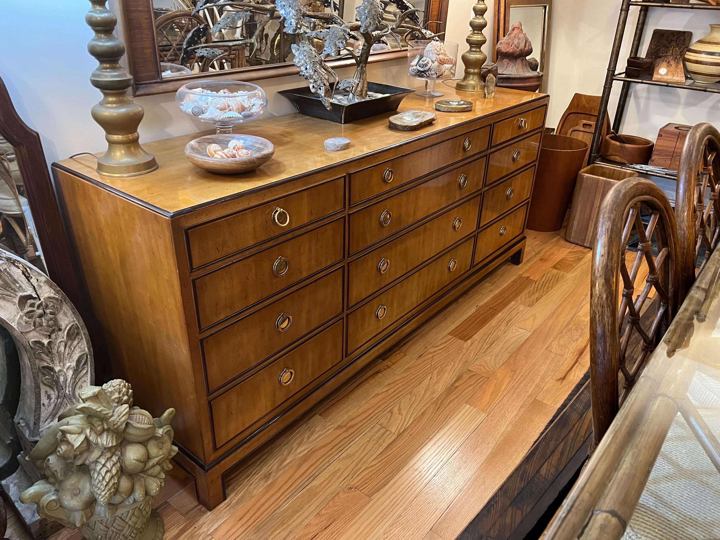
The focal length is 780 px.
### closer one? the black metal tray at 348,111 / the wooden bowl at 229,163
The wooden bowl sits closer.

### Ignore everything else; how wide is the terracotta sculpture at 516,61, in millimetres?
I'd say 208 millimetres.

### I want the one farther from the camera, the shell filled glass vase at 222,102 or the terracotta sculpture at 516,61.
The terracotta sculpture, I'd say.

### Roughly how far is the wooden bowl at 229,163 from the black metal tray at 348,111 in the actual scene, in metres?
I'd say 0.745 metres.

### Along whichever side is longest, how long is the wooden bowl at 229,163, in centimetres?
That's around 26.4 centimetres.

